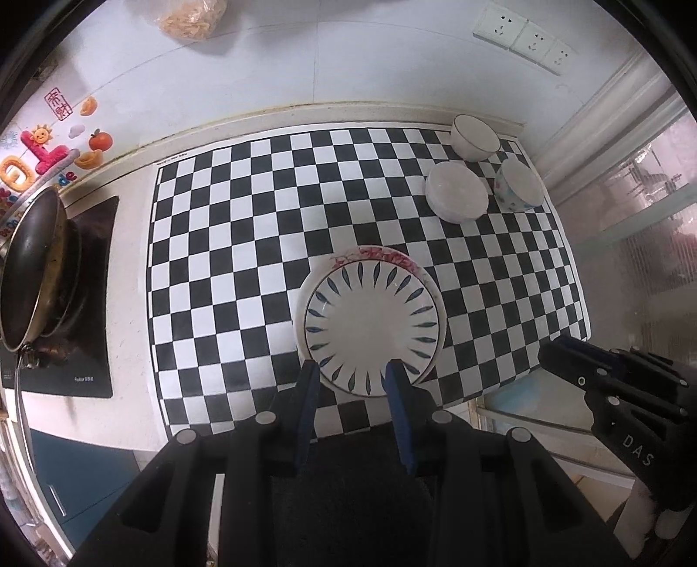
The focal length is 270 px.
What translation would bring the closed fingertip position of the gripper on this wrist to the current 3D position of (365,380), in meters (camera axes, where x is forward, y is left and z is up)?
(0.202, -0.019, -0.071)

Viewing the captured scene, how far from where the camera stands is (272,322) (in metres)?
0.359

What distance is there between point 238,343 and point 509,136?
76.8cm

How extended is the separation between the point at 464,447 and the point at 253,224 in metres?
0.401

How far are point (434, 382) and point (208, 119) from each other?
0.596 m

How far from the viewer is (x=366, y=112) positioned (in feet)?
1.427

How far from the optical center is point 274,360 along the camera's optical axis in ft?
1.144

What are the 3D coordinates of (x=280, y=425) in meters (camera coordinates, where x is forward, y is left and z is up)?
(0.075, 0.022, -0.040)

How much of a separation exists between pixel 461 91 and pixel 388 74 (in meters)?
0.167

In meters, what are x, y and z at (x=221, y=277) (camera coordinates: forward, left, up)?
(0.362, 0.191, 0.029)

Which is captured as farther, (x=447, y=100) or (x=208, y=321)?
(x=447, y=100)

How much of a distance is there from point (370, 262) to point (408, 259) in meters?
0.052

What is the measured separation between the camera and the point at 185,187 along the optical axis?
38.2cm

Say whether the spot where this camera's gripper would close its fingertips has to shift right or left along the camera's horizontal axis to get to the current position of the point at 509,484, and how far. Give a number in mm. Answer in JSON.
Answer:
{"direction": "right", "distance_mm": 43}

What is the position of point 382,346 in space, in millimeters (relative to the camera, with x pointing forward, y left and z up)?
(354, -42, -66)

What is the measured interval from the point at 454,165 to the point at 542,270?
0.276m

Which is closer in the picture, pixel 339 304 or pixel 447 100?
pixel 339 304

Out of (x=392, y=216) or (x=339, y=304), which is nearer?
(x=339, y=304)

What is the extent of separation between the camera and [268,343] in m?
0.353

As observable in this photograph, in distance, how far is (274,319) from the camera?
360 mm

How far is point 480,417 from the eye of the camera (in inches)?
41.79

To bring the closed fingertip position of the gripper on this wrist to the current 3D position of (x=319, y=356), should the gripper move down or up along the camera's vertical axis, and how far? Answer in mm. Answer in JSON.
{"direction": "down", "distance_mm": 38}

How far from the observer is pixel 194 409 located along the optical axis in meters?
0.317

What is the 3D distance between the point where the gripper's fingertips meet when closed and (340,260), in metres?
0.230

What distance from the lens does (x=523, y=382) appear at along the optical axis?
2.687 ft
